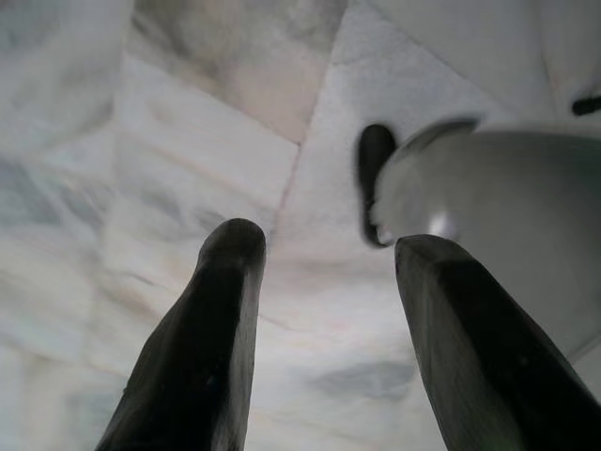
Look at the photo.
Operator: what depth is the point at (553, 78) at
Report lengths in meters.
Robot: ~0.565 m.
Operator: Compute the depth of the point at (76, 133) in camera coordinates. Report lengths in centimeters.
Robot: ~62.1 cm.
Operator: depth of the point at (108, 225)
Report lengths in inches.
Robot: ~25.8 in.
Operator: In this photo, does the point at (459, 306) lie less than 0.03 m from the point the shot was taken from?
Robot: No.
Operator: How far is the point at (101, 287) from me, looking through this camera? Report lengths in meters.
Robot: ~0.694 m.
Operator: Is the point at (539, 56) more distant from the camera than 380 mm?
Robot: Yes.
